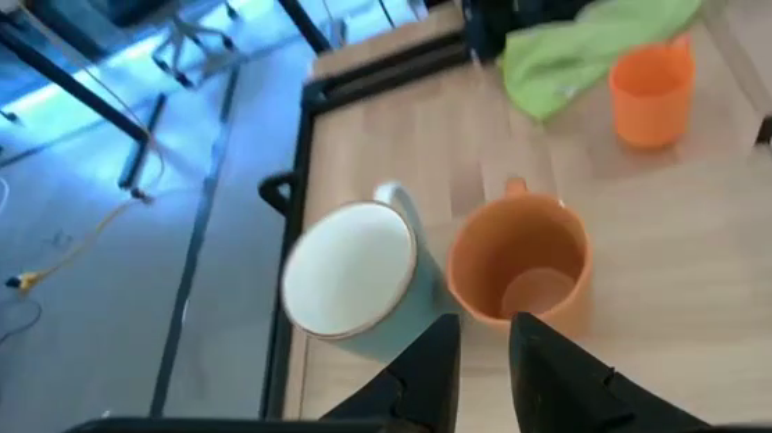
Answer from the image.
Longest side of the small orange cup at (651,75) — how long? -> 11.3 cm
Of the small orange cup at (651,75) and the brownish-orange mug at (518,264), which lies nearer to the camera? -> the brownish-orange mug
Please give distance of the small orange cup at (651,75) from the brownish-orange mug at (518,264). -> 32.7 cm
